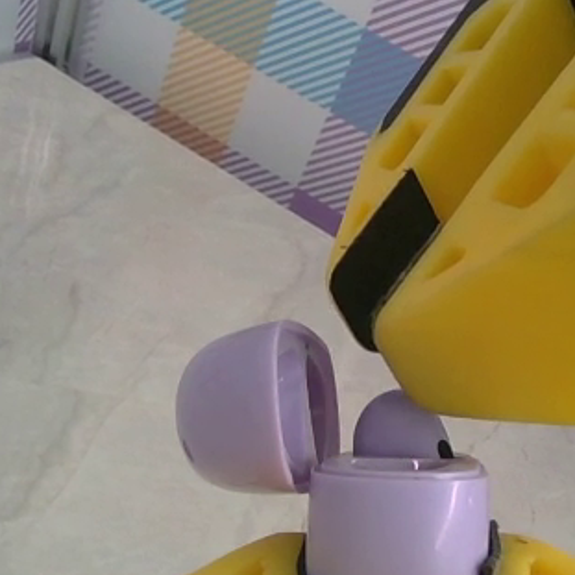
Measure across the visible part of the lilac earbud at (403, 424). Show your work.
Physical size ≈ 1.1 cm
Edges: (357, 424), (442, 424)
Size in pixels = 442 − 357 = 85 px
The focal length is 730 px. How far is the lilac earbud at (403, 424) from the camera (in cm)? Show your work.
Depth = focal length × physical size ÷ size in pixels = 730 × 1.1 ÷ 85 = 9.4 cm
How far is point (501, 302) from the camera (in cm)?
7.9
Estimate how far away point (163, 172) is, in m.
0.634
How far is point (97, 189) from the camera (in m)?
0.574
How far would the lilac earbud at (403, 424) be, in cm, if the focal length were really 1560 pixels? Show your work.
Depth = focal length × physical size ÷ size in pixels = 1560 × 1.1 ÷ 85 = 20.2 cm
